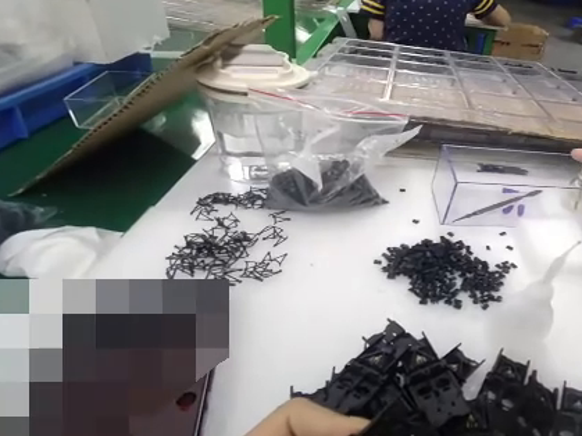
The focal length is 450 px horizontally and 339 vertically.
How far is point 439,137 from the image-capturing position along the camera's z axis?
1.629 ft

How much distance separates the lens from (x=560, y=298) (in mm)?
292

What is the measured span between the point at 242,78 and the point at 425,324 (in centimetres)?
27.5

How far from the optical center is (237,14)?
1129mm

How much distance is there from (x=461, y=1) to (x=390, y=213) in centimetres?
120.5

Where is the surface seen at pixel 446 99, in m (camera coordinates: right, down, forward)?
(0.170, -0.177, 0.472)

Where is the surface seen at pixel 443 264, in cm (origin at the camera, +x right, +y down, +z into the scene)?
(11.0, 4.8, 32.6)

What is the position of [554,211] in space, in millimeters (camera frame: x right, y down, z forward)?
(234, 0, 364)

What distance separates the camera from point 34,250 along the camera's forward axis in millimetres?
403

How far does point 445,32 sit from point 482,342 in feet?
4.141

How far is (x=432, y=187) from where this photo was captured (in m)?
0.417

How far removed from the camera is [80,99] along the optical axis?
647mm

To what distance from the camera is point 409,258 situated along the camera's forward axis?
330mm

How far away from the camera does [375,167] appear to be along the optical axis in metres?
0.460

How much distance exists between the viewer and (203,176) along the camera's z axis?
1.577ft
